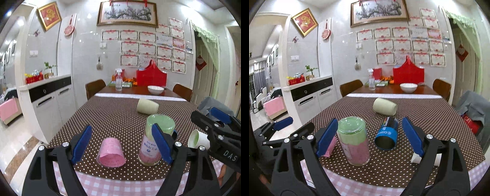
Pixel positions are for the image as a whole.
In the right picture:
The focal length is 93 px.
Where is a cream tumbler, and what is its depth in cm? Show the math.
Pixel: (384, 107)
Opposite edges: (373, 104), (396, 110)
Span in the image = sqrt((396 - 373)^2 + (110 - 104)^2) = 24 px
Physical span: about 12.1 cm
Distance from the camera = focal length * physical span / span in the image = 93 * 12.1 / 24 = 46.9 cm
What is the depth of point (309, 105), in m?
1.127
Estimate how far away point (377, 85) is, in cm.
110.4
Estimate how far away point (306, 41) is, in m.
1.229
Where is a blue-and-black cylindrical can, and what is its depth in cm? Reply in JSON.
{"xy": [386, 135], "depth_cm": 23.9}
